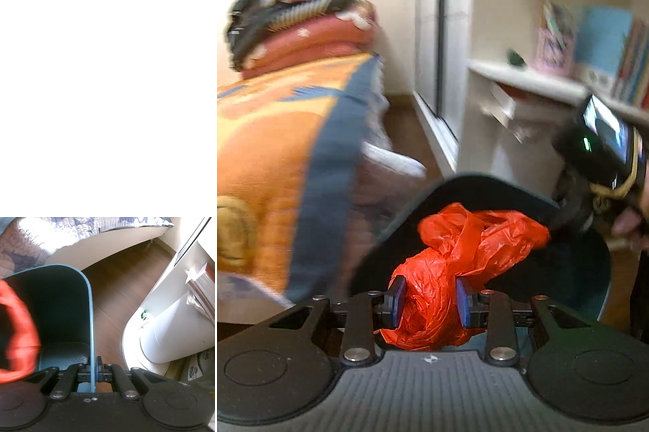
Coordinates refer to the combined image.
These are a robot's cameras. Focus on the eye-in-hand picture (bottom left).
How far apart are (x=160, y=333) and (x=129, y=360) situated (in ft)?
0.412

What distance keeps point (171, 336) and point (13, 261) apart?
0.331 metres

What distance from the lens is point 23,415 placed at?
0.096 feet

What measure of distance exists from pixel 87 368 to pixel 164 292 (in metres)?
0.357

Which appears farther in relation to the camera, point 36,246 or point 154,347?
point 154,347

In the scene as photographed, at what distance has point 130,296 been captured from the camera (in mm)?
468

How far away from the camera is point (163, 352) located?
306 millimetres

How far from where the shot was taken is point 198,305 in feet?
0.512

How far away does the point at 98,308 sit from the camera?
0.400 metres

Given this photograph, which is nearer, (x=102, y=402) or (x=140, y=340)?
(x=102, y=402)

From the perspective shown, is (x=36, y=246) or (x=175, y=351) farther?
(x=175, y=351)

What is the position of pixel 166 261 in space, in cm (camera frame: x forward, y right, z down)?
(75.9, 45.3, -46.9)

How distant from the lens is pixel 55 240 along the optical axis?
102mm

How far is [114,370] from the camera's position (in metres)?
0.088

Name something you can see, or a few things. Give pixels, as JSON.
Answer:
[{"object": "teal bin", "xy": [65, 309]}]

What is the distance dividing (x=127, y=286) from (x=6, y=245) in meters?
0.451

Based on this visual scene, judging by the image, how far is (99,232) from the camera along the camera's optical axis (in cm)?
18.0

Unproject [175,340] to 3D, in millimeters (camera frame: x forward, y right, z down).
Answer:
(253, 161, 35)
